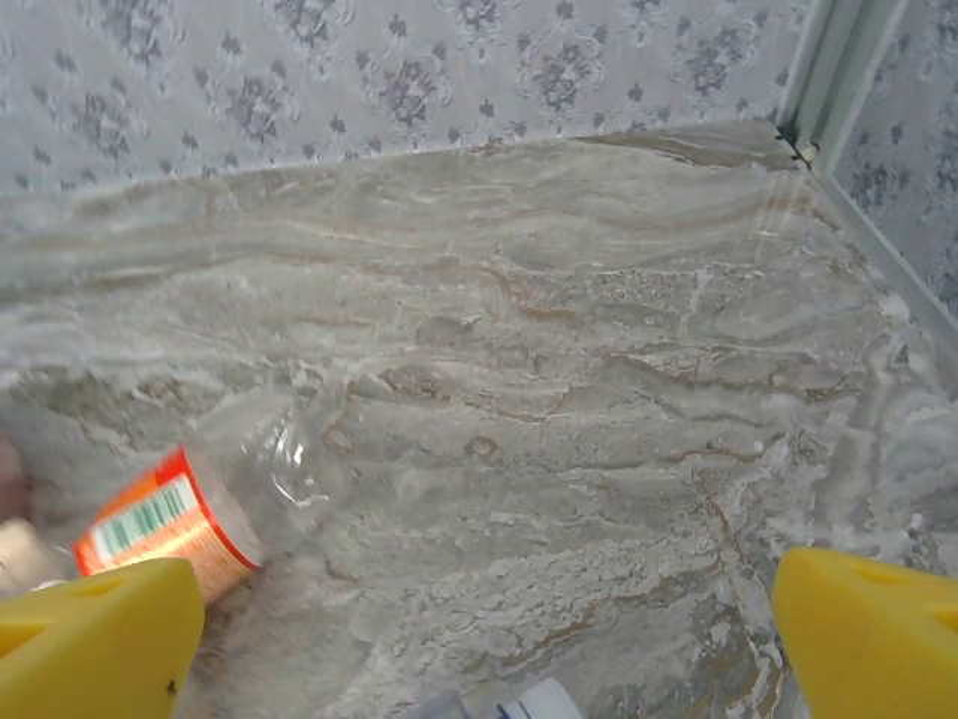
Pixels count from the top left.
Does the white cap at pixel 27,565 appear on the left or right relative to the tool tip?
left

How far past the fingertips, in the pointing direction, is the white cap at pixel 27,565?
approximately 95 mm

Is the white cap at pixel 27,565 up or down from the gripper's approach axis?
down

